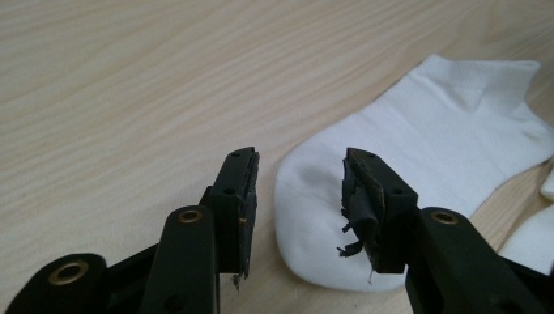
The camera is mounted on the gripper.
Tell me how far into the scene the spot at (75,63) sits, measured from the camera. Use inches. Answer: 6.6
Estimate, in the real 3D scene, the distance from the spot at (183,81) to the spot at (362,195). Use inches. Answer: 5.1
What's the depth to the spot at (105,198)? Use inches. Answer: 5.2
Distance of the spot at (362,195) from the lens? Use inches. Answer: 3.4
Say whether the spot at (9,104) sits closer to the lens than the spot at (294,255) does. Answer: no
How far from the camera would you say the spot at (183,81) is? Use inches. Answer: 6.6
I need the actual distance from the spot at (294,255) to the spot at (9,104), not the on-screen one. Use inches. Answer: 6.6
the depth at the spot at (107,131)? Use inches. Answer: 5.8
